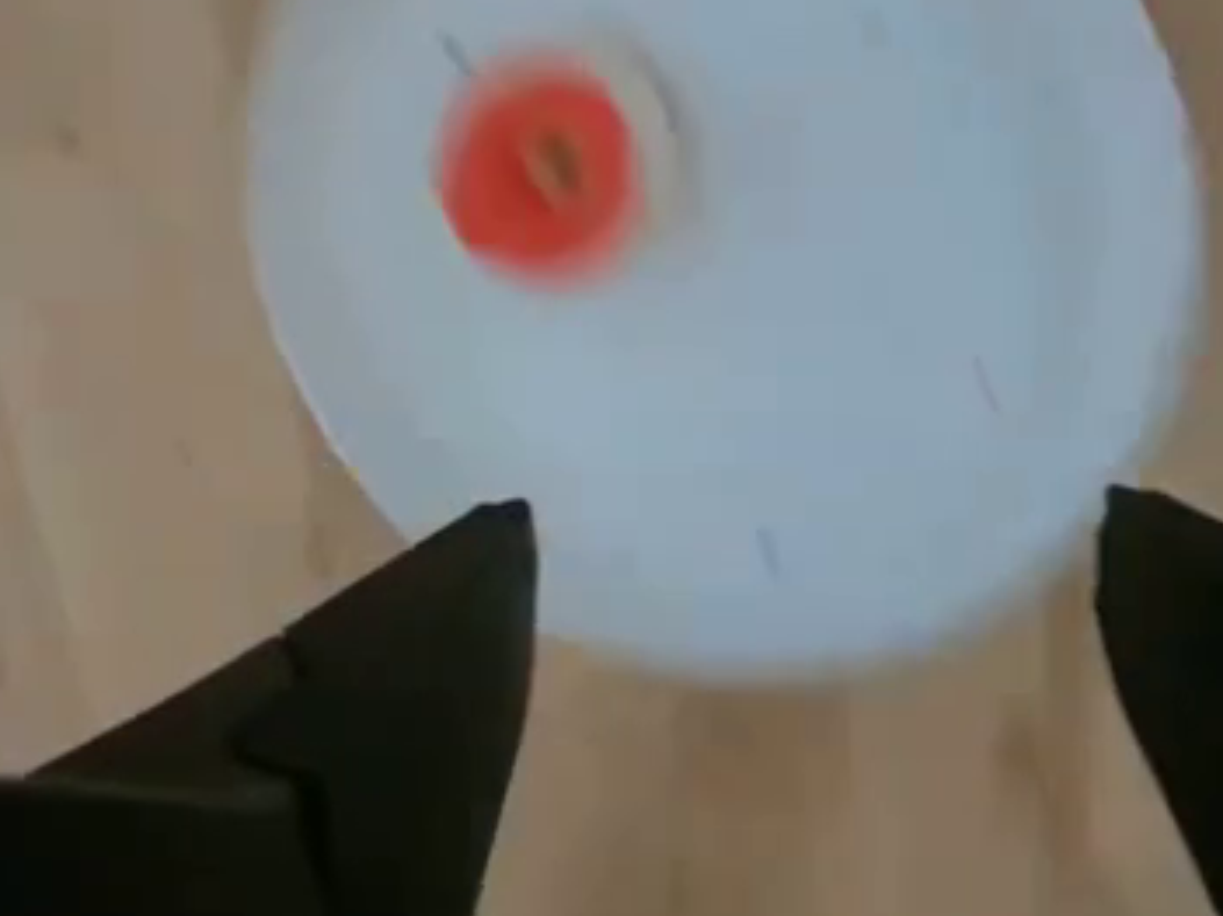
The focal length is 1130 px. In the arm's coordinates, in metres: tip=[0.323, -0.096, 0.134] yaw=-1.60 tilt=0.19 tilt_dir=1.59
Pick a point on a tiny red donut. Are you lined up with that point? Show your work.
Tiny red donut: at (538, 168)
Where the gripper would land: (877, 199)
Error right in the image ≈ -0.068 m
Error up in the image ≈ 0.006 m
Image right, in the arm's axes = (cos(yaw), sin(yaw)) = (cos(-1.60), sin(-1.60)) = (-0.029, -1.000)
Image up, in the arm's axes = (-sin(yaw), cos(yaw)) = (1.000, -0.029)
Move = error right × image right + error up × image up = -0.068 × (-0.029, -1.000) + 0.006 × (1.000, -0.029) = (0.008, 0.068) m
Target = tip + move = (0.323, -0.096) + (0.008, 0.068) = (0.331, -0.028) m
Distance to move = √(0.008² + 0.068²) = 0.068 m
Lined up (within 0.02 m)? 0.068 ≥ 0.02, so no
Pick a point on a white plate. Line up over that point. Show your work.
White plate: at (904, 315)
Where the gripper would land: (877, 199)
Error right in the image ≈ 0.007 m
Error up in the image ≈ -0.025 m
Image right, in the arm's axes = (cos(yaw), sin(yaw)) = (cos(-1.60), sin(-1.60)) = (-0.029, -1.000)
Image up, in the arm's axes = (-sin(yaw), cos(yaw)) = (1.000, -0.029)
Move = error right × image right + error up × image up = 0.007 × (-0.029, -1.000) + (-0.025) × (1.000, -0.029) = (-0.025, -0.006) m
Target = tip + move = (0.323, -0.096) + (-0.025, -0.006) = (0.298, -0.102) m
Distance to move = √((-0.025)² + (-0.006)²) = 0.026 m
Already lined up (within 0.02 m)? 0.026 ≥ 0.02, so no
